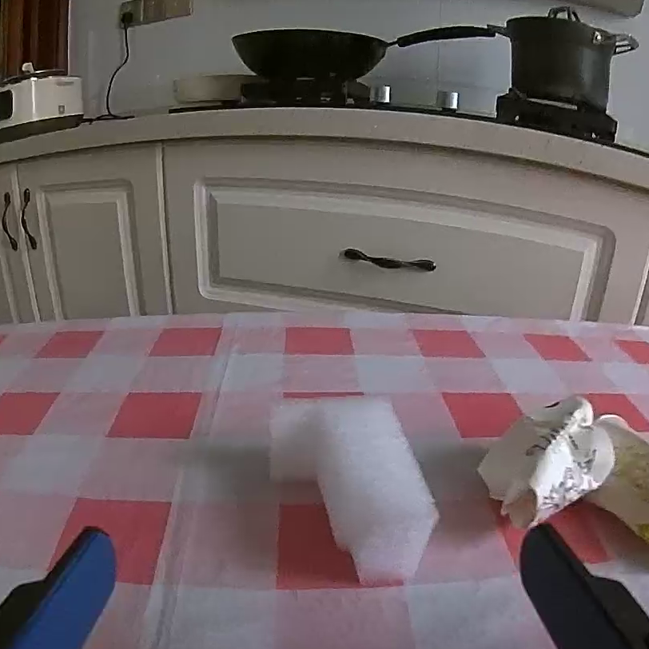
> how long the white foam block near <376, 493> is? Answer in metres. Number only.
0.089
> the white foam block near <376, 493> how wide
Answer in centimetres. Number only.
4.2
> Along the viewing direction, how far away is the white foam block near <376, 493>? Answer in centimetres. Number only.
19.2
